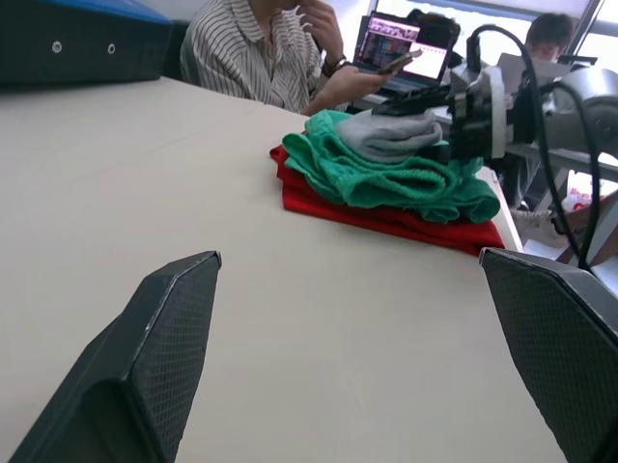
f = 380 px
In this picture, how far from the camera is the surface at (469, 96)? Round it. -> 13 inches.
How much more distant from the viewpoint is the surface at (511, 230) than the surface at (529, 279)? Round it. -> 13 inches.
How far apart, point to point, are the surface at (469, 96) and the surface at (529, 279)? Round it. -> 11 inches.
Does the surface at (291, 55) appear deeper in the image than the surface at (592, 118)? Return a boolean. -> True
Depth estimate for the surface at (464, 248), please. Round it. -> 14 inches.
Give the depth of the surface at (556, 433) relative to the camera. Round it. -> 3 inches.
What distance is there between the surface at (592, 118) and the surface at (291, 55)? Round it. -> 29 inches.
